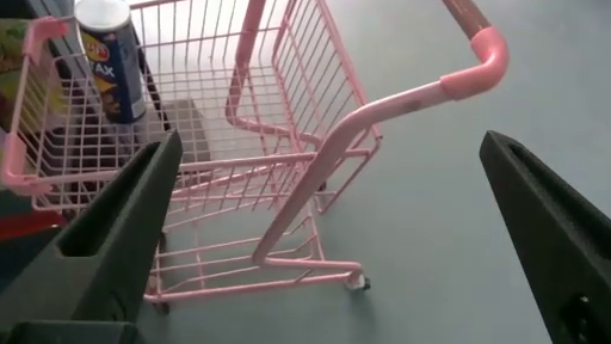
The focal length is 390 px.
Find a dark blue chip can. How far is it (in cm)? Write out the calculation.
Location: (110, 59)
Opposite edges: (91, 64), (137, 53)
Span in pixels = sqrt((137 - 91)^2 + (64 - 53)^2) = 47 px
Real span ≈ 6.5 cm
Depth = focal length * real span / span in pixels = 390 * 6.5 / 47 = 53.9 cm
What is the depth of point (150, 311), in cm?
105.4
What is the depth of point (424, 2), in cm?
192.6
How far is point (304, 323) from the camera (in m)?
1.08
